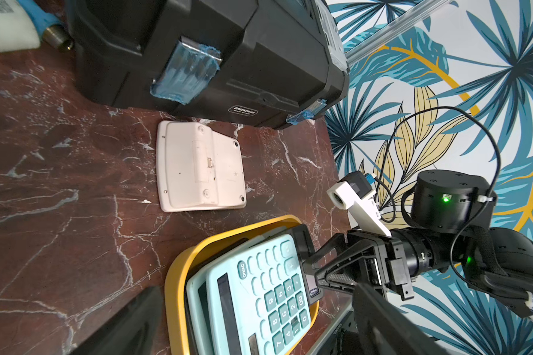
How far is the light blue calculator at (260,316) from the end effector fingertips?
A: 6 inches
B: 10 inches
A

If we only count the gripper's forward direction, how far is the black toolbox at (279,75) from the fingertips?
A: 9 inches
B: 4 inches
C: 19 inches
A

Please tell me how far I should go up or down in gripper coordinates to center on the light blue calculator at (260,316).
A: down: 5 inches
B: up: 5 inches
A

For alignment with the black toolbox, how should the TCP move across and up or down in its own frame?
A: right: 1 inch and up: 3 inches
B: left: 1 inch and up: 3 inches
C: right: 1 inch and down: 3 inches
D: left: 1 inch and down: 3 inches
A

